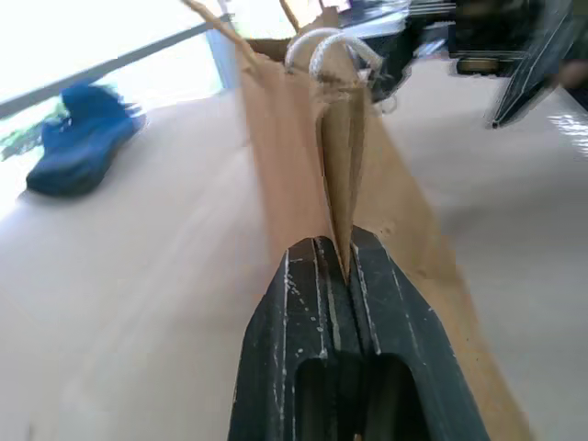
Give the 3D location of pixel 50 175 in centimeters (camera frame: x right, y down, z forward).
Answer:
(-30.9, -5.8, 46.0)

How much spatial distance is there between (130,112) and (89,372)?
498 millimetres

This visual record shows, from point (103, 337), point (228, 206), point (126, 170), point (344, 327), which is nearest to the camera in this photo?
point (344, 327)

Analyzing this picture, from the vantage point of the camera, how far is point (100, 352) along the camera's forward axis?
0.234m

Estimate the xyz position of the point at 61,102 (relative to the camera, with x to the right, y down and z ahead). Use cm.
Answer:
(-38.2, -19.6, 59.2)

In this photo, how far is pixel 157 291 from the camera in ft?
0.890

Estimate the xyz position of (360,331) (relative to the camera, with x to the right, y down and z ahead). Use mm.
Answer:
(11, 18, 59)

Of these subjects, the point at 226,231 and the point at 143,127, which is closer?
the point at 226,231

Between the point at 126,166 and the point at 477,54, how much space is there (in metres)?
0.442

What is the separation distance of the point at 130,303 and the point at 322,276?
239 millimetres

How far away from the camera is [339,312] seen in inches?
2.47

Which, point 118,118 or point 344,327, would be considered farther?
point 118,118

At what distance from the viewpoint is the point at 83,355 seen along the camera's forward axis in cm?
23.4

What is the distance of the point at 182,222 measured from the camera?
1.127 ft

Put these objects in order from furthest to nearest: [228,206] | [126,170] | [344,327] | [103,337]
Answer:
[126,170] → [228,206] → [103,337] → [344,327]

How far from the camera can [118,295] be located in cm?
27.6

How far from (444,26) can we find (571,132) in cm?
18.2

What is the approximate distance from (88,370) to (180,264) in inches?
3.85

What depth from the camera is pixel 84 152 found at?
18.49 inches

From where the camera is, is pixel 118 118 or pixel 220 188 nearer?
pixel 220 188

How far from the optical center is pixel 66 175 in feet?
1.514

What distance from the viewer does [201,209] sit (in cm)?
35.6
